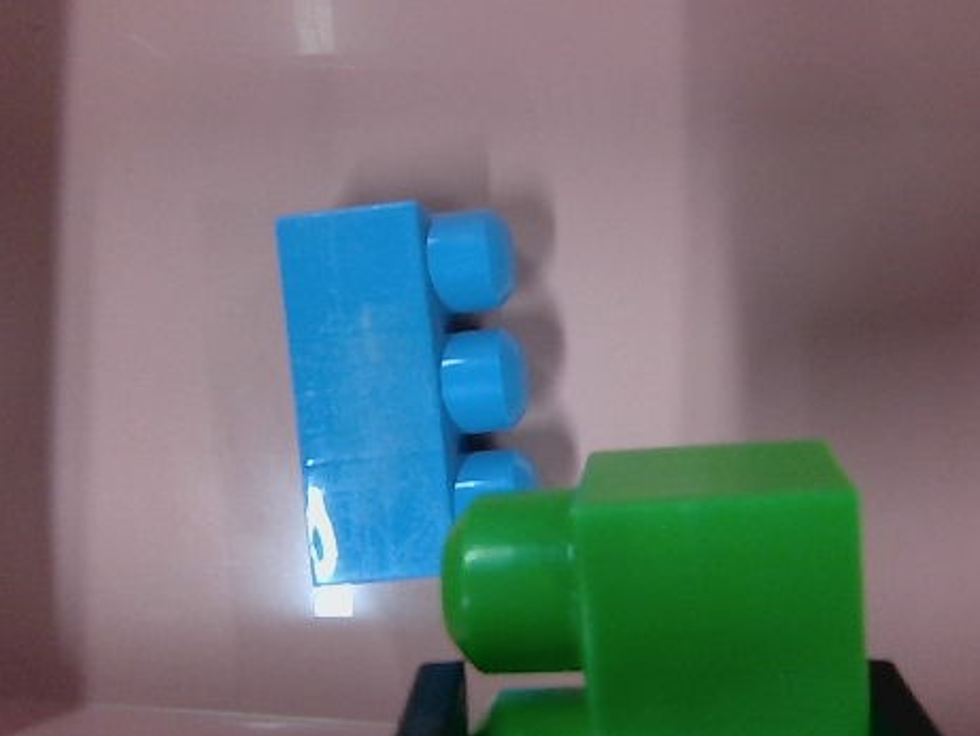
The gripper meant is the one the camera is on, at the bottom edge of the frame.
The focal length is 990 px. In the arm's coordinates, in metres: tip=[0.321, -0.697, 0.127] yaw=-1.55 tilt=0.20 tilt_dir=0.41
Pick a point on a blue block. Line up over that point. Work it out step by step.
Blue block: pixel (394, 386)
Spot straight below the gripper: (653, 711)
Gap right in the picture ≈ -0.065 m
Gap up in the picture ≈ 0.056 m
Picture right, in the arm's axes = (cos(yaw), sin(yaw)) = (cos(-1.55), sin(-1.55)) = (0.021, -1.000)
Picture up, in the arm's axes = (-sin(yaw), cos(yaw)) = (1.000, 0.021)
Move = gap right · picture right + gap up · picture up = -0.065 · (0.021, -1.000) + 0.056 · (1.000, 0.021) = (0.055, 0.066) m
Goal = tip + move = (0.321, -0.697) + (0.055, 0.066) = (0.376, -0.631) m
Length of the move = √(0.055² + 0.066²) = 0.086 m
Lined up before the move (within 0.02 m)? 0.086 ≥ 0.02, so no
